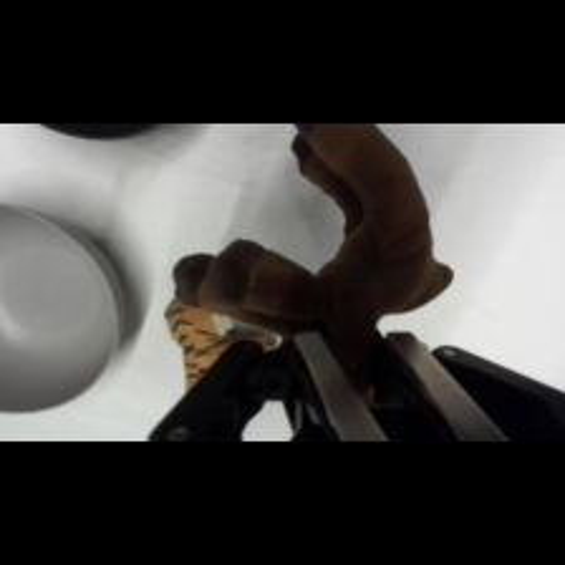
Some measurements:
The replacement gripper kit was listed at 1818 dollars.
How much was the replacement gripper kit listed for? 1818 dollars
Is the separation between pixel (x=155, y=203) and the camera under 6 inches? no
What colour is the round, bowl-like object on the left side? The round object on the left is grey.
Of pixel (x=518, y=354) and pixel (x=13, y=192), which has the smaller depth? pixel (x=13, y=192)
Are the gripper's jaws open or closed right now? Partly open, around an object
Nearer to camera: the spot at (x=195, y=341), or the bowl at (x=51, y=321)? spot at (x=195, y=341)
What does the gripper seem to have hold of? A brown plush-like toy
